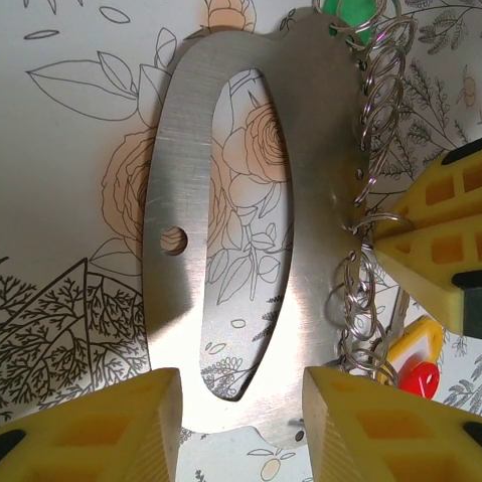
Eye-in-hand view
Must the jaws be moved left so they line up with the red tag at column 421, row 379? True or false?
False.
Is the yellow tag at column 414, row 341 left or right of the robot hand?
Right.
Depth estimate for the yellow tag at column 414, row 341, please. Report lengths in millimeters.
173 mm.
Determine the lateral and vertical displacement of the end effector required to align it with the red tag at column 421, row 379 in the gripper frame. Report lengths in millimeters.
Right: 81 mm; down: 59 mm.
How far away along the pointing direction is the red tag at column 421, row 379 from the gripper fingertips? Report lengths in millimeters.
60 mm.
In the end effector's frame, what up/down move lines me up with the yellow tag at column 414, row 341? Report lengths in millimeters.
Down: 44 mm.
